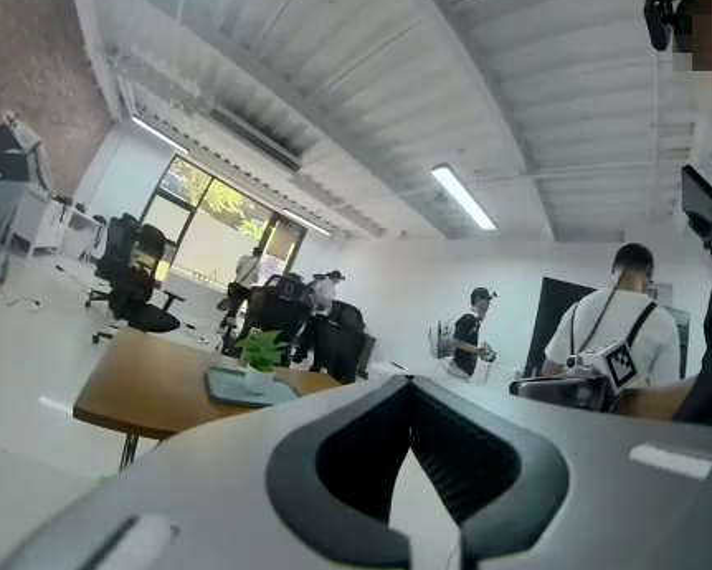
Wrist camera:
[INFO] depth to the spot at pixel (204, 316): 14.4 ft
[INFO] range to the spot at pixel (468, 159): 7.3 ft
[INFO] viewer distance to the spot at pixel (549, 114): 4.2 ft
[INFO] estimated 3D distance, the spot at pixel (549, 114) to the spot at pixel (489, 337): 8.9 ft
[INFO] the spot at pixel (491, 237) vs the spot at pixel (256, 101) farther: the spot at pixel (491, 237)
